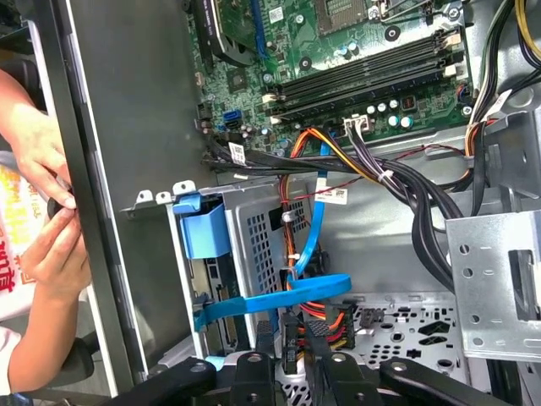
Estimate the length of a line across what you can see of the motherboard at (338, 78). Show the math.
Real size: about 24.9 cm
Edge pixels: (195, 78), (469, 78)
Apparent size = 469 - 195 = 274 px
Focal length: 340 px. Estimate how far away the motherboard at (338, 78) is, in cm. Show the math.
Depth = focal length * real size / apparent size = 340 * 24.9 / 274 = 30.9 cm
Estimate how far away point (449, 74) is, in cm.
23.5
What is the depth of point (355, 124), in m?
0.261
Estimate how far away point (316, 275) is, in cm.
29.9
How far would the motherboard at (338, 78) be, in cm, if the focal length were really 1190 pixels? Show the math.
Depth = focal length * real size / apparent size = 1190 * 24.9 / 274 = 108.1 cm
